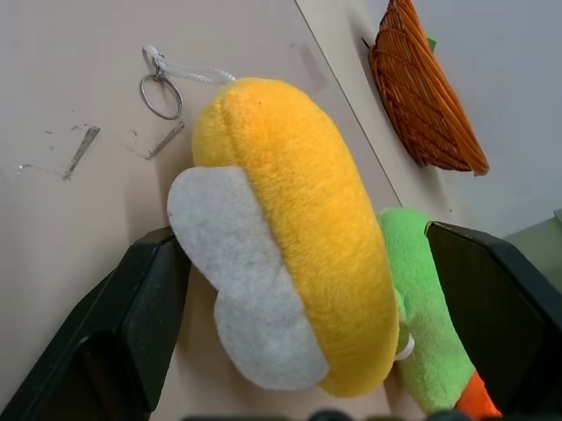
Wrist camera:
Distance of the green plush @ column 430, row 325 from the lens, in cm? About 16.3 cm
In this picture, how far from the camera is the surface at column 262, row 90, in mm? About 103 mm
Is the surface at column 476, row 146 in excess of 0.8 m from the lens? Nope
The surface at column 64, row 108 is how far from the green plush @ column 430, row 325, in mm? About 172 mm
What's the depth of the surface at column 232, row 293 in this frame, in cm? About 8.4 cm
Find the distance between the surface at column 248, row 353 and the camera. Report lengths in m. About 0.085 m
